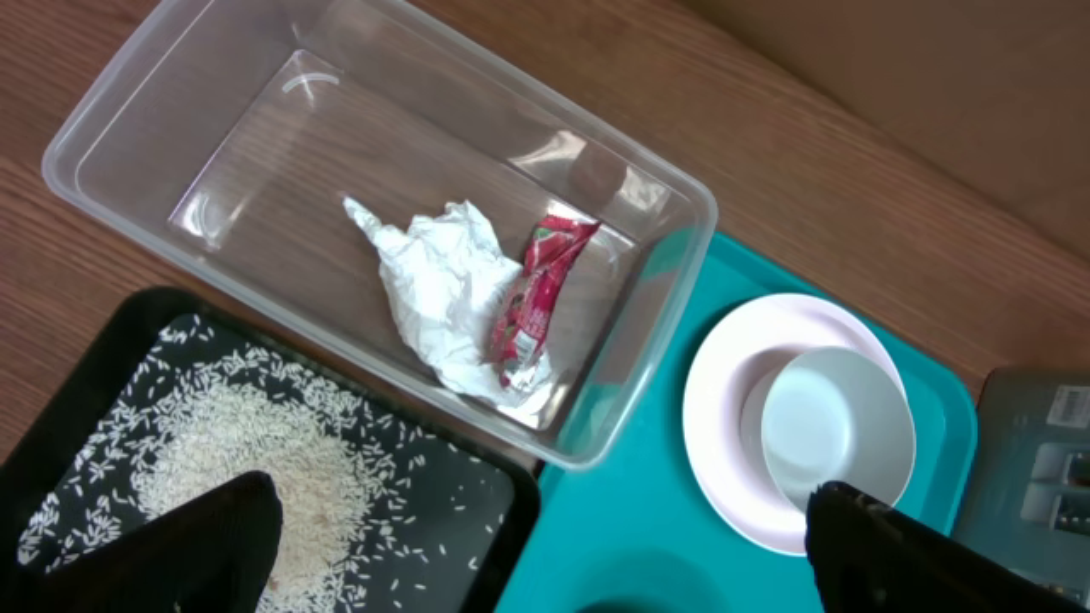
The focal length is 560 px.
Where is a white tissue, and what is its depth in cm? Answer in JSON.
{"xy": [448, 273], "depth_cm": 34.6}
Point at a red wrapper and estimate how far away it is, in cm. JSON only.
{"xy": [562, 235], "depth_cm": 39.6}
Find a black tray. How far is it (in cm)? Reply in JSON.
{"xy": [99, 382], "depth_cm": 32.6}
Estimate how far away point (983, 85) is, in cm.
40.4
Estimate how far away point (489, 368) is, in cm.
35.7
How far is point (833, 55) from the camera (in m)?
0.44
